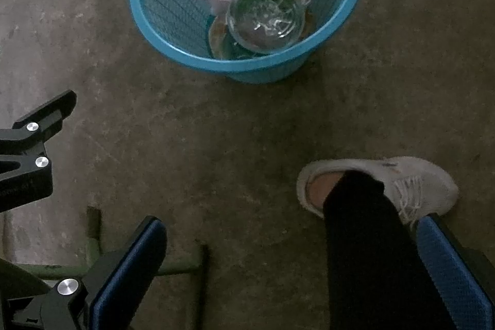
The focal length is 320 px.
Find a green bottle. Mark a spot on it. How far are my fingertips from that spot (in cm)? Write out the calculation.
Where the fingertips would meet: pixel (292, 227), depth ≈ 12.9 cm
Green bottle: pixel (267, 16), depth ≈ 27.4 cm
Forward = object depth - fingertip depth = 27.4 - 12.9 = 14.5 cm
Right of the fingertips ≈ -2.2 cm
Down from the fingertips ≈ -14.7 cm
Total distance = √(forward² + right² + down²) = √(14.5² + (-2.2)² + (-14.7)²) = 20.8 cm
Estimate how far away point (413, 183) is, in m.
0.432
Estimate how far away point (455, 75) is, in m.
0.499
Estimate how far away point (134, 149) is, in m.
0.499
